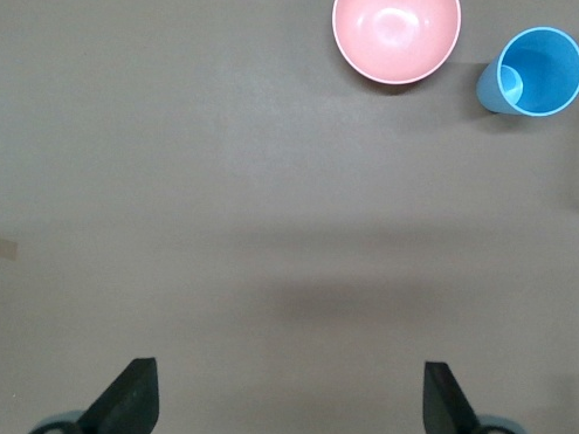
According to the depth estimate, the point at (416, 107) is 525 mm from the camera.
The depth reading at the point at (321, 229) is 554 mm.
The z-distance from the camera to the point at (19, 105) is 567 mm.
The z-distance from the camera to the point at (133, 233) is 575 mm.
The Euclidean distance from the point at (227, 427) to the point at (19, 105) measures 478 mm.
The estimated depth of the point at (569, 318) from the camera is 541 mm.
